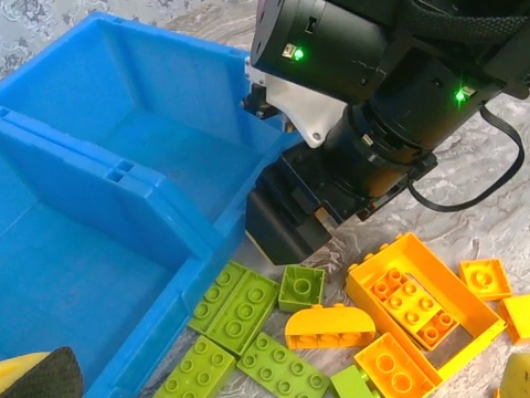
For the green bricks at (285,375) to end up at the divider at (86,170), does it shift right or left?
Left
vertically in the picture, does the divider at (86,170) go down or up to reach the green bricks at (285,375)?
Down
